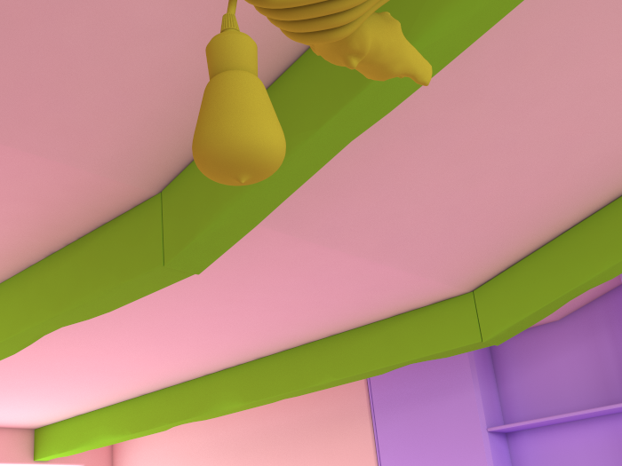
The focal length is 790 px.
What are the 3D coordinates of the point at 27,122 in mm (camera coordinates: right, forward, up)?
(-809, 2223, 318)

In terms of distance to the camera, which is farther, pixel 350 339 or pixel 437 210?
pixel 350 339

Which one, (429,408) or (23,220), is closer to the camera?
(23,220)

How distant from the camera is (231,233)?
251cm

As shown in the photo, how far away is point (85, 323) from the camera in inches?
156

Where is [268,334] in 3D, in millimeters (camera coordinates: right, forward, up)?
(-243, 4511, -582)

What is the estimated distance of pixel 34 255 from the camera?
3.06 meters

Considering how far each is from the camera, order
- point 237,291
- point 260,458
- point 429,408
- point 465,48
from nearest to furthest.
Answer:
point 465,48 → point 237,291 → point 429,408 → point 260,458

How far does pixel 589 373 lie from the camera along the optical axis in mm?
4666

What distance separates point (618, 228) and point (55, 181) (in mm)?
2520

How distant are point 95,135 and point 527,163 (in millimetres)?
1755

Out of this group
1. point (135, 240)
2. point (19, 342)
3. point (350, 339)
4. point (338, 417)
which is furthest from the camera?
point (338, 417)

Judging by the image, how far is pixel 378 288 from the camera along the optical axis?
3.92m

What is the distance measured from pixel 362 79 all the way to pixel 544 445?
132 inches

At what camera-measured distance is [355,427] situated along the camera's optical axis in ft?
17.7

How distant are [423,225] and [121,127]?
1506 mm

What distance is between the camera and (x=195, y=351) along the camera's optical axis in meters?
4.72

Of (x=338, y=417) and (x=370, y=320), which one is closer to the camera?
(x=370, y=320)

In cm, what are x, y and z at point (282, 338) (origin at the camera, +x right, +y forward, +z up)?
(-17, 463, -62)

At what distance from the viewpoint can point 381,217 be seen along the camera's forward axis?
128 inches

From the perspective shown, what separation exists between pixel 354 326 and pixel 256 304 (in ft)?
2.59

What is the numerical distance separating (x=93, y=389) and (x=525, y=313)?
3063 mm

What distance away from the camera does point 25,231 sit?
9.33 ft
